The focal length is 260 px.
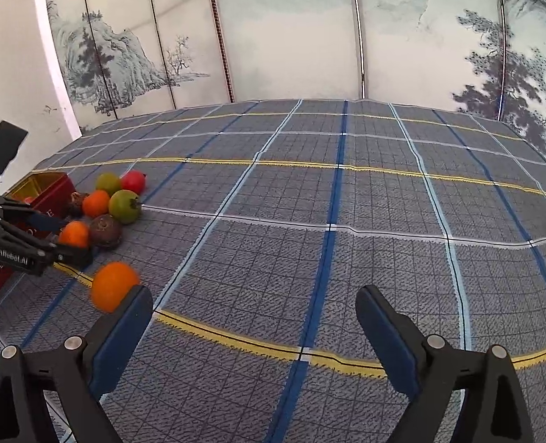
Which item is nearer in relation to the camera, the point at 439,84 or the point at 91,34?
the point at 439,84

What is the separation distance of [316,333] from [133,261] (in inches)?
6.35

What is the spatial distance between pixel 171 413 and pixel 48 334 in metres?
0.134

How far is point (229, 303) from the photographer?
0.165m

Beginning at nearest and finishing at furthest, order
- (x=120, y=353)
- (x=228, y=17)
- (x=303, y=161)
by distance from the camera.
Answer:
1. (x=120, y=353)
2. (x=303, y=161)
3. (x=228, y=17)

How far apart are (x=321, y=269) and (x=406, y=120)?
38.1 cm

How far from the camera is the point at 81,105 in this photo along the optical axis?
134.9 centimetres

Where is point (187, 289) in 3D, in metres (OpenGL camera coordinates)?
(-0.061, -0.049, -0.177)

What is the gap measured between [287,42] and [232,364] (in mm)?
919

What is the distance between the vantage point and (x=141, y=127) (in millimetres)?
586

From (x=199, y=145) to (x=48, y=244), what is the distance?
0.947 ft

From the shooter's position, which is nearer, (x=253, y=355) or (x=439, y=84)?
(x=253, y=355)

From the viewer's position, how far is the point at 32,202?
0.223m

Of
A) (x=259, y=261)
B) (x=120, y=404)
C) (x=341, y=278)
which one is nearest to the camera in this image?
(x=120, y=404)

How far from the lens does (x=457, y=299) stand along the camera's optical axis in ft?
0.462

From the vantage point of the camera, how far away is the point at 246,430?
0.100m

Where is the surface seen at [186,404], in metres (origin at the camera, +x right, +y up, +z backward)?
(-0.045, -0.101, -0.111)

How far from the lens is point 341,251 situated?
19.1cm

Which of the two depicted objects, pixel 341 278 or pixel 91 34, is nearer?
pixel 341 278

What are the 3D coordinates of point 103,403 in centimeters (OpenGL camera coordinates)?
(-10.0, -11.3, -10.5)

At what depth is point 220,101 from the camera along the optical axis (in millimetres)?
988

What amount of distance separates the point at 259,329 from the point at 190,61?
3.839 feet

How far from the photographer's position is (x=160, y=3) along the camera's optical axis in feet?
2.682
